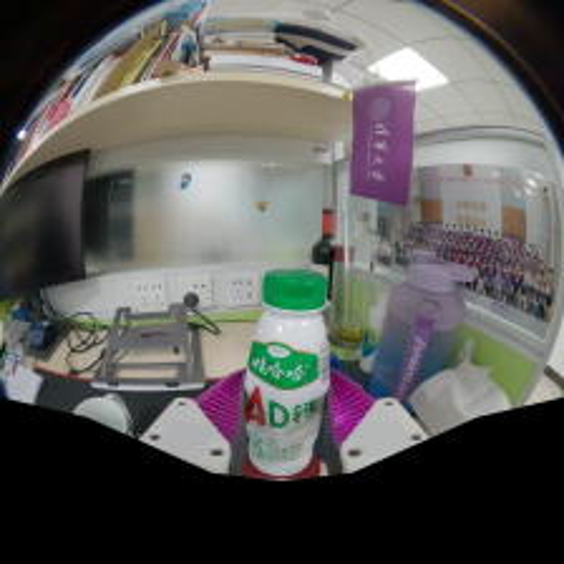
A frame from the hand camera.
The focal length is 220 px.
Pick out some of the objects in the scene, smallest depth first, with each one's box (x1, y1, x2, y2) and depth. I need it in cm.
purple water bottle: [370, 264, 476, 403]; 19.2 cm
purple pennant flag: [350, 83, 415, 206]; 22.2 cm
gray laptop stand: [91, 305, 206, 390]; 32.2 cm
white power socket: [133, 277, 169, 312]; 46.4 cm
black power plug: [184, 292, 199, 310]; 48.4 cm
white power socket: [176, 277, 214, 310]; 50.0 cm
dark wine bottle: [312, 206, 335, 297]; 52.2 cm
white power socket: [224, 272, 262, 307]; 53.6 cm

